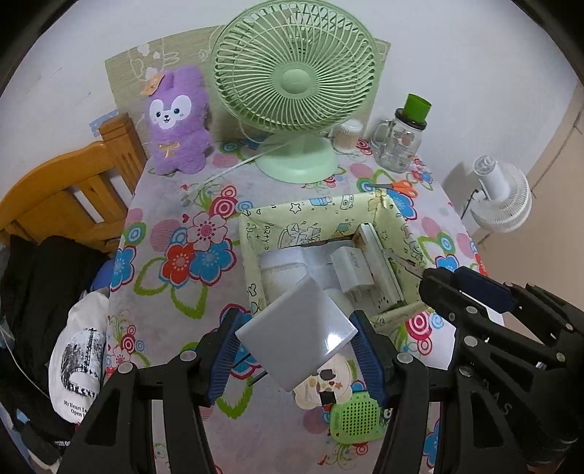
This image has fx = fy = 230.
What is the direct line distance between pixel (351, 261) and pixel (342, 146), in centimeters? 31.6 centimeters
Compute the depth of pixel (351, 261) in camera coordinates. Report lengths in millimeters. 277 millimeters
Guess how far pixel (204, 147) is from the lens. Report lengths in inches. 14.8 inches
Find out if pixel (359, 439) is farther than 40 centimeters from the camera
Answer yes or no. no
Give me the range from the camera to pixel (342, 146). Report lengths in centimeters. 45.9 centimeters
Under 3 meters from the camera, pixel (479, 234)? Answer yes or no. yes
